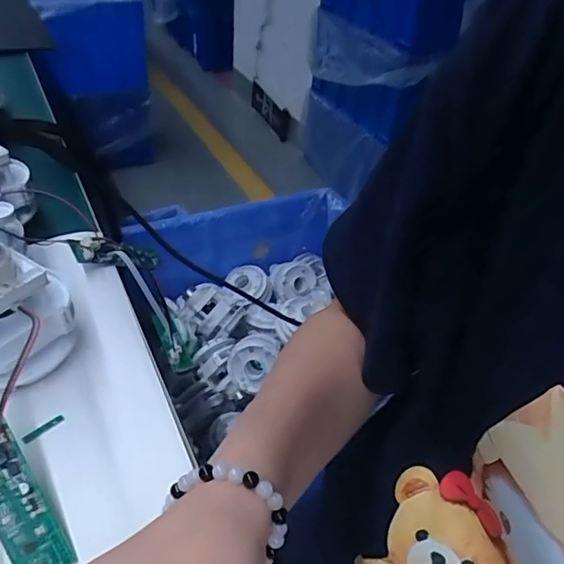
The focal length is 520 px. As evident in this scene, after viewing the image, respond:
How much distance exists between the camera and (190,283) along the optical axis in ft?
2.60

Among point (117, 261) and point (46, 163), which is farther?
point (46, 163)

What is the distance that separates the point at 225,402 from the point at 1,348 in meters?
0.43

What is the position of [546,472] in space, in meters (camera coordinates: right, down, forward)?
(0.113, 0.082, 0.221)

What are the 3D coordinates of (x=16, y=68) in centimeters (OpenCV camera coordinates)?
(-38.6, -30.9, 75.0)

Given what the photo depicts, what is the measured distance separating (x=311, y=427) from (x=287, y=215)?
2.027 ft

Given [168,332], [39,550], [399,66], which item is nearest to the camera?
[39,550]

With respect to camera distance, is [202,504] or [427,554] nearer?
[202,504]

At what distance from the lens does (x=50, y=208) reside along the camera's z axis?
0.40 metres

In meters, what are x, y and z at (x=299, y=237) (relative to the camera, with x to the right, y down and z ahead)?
(0.029, -0.073, 0.852)

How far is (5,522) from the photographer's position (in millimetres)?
222

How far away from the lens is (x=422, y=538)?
0.29 metres

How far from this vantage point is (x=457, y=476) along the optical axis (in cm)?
29.7

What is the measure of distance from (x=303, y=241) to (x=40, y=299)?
0.60 meters

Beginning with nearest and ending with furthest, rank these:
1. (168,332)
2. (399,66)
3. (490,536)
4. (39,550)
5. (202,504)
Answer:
1. (202,504)
2. (39,550)
3. (490,536)
4. (168,332)
5. (399,66)

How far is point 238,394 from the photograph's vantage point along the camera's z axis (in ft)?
2.23

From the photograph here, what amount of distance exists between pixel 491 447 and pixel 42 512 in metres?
0.21

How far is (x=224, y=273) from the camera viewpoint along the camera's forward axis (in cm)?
81.5

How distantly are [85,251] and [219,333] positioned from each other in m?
0.36

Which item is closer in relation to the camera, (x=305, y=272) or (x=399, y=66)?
(x=305, y=272)

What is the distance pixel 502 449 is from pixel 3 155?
0.36 meters

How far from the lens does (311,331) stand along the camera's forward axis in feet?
1.06

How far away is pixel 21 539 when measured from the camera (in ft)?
0.73
